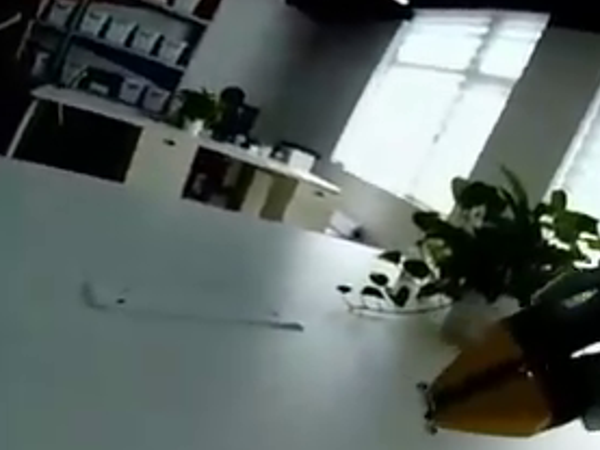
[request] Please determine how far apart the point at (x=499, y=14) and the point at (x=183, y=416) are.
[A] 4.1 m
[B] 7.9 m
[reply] [A] 4.1 m
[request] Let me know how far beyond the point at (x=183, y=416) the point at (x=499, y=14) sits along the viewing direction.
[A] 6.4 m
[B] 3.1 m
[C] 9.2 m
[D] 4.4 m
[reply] [B] 3.1 m
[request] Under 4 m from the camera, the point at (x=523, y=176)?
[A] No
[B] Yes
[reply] [B] Yes
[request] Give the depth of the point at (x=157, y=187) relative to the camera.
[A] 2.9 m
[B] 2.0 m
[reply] [A] 2.9 m
